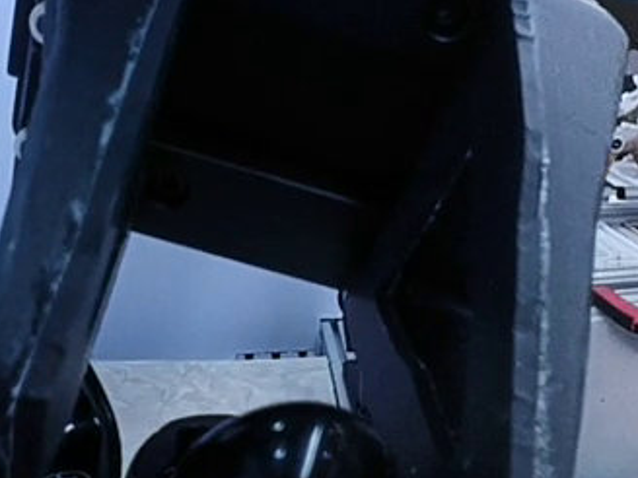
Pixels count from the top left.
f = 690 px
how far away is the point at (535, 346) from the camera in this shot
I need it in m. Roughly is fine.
Around 0.07 metres.
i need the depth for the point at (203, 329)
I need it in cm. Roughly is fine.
Looks like 79 centimetres.
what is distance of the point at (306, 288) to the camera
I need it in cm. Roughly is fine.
That's 80 centimetres.
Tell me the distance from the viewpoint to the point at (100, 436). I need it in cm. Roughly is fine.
8 centimetres from the camera.
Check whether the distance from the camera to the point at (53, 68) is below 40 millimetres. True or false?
false
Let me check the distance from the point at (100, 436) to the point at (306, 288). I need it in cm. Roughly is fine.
71 centimetres or so.
